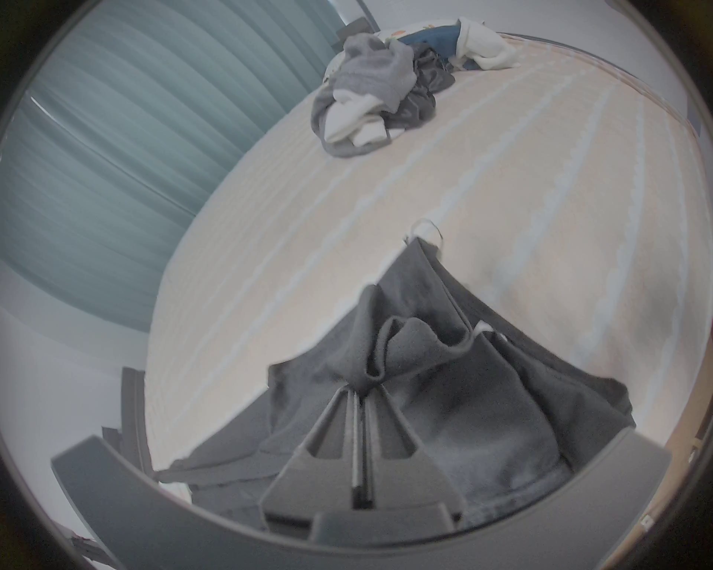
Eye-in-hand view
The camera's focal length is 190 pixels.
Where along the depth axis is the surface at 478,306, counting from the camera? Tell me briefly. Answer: Roughly 11.8 centimetres.
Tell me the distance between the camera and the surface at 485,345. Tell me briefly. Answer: 10.3 centimetres, roughly.
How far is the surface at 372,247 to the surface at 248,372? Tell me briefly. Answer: 20.5 centimetres or so.
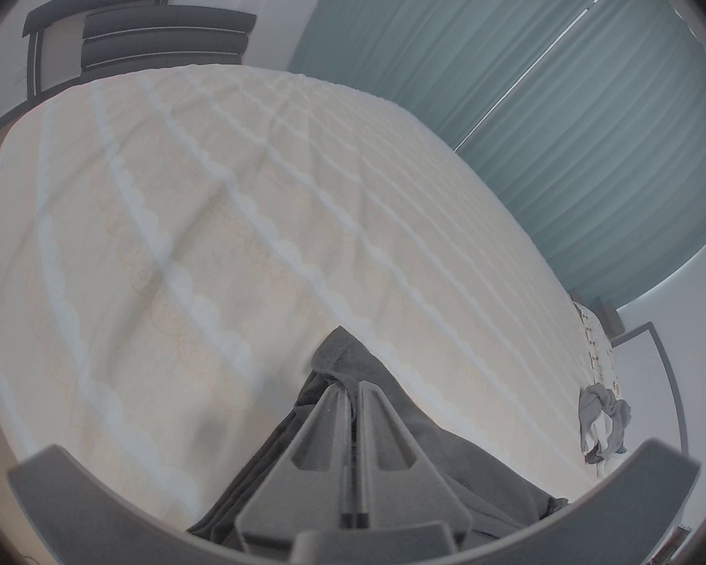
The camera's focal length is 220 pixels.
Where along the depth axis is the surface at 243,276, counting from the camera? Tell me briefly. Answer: Roughly 13.4 centimetres.
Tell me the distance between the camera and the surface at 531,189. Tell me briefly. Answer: 103.7 centimetres, roughly.
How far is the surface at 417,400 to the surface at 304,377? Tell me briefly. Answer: 9.3 centimetres or so.
